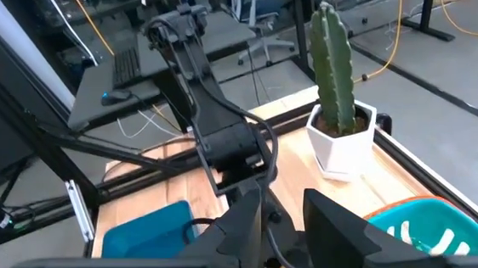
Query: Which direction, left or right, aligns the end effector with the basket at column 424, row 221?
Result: Right.
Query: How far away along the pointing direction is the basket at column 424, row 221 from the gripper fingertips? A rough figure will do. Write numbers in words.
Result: Eleven inches.
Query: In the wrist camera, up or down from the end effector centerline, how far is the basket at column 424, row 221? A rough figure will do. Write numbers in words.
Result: Eight inches down.
